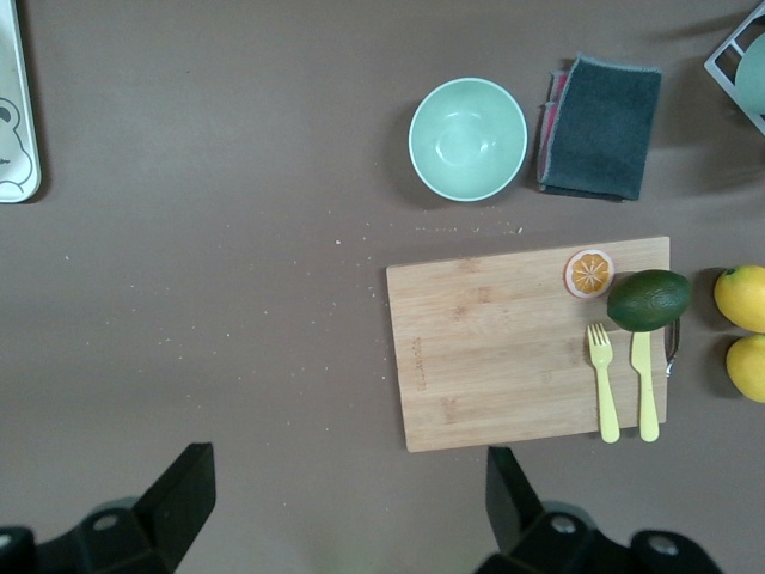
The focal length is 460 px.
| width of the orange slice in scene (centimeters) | 5.8 |
